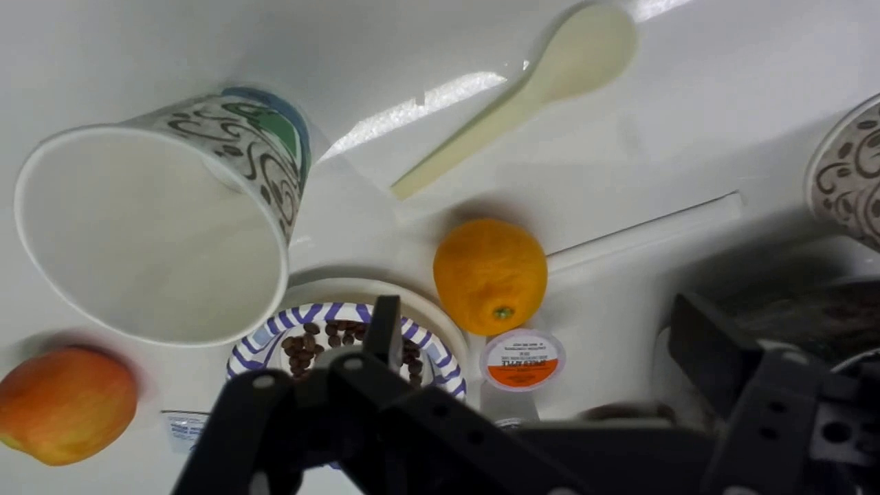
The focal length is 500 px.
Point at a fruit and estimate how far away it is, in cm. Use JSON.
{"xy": [69, 392], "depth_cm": 31.1}
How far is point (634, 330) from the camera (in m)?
0.342
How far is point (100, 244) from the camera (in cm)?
19.4
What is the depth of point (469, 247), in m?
0.262
